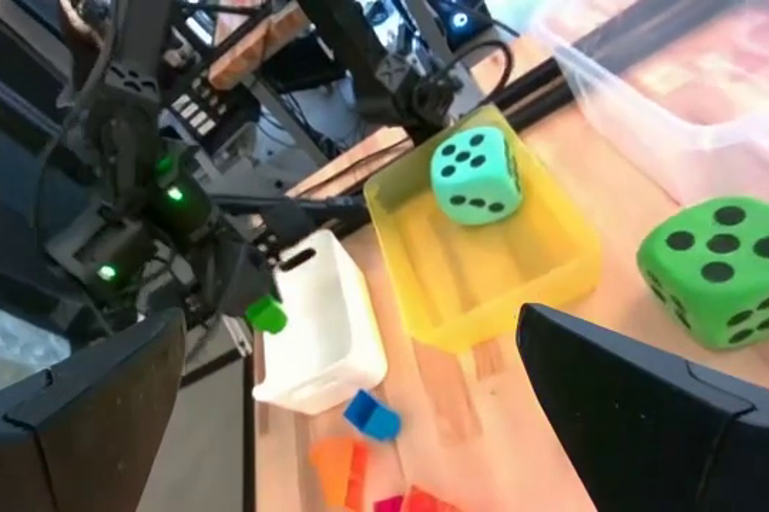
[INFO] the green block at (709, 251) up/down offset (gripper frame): down 5.4 centimetres
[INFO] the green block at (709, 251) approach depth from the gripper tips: 20.0 centimetres
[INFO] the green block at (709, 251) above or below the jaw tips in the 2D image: above
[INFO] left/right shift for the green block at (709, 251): right 25.6 centimetres
